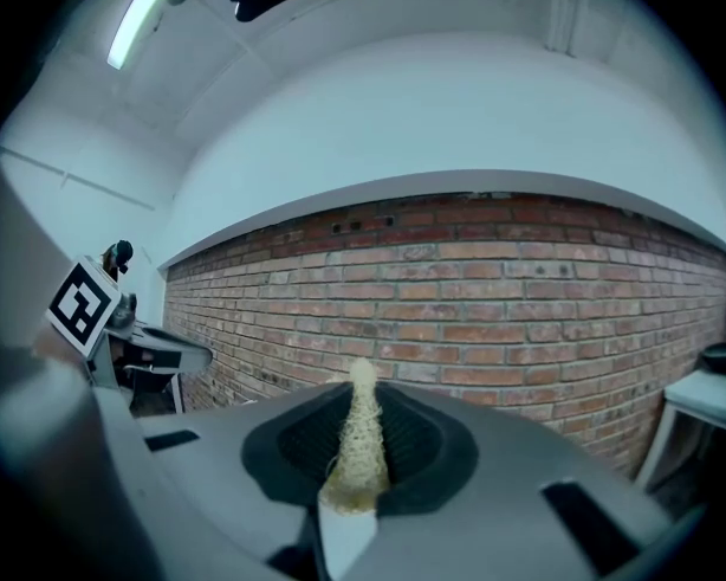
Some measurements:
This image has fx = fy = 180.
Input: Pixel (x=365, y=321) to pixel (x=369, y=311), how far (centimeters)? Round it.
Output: 3
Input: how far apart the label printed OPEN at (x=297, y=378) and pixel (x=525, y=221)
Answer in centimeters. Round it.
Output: Label printed OPEN not visible
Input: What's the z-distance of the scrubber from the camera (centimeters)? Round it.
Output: 8
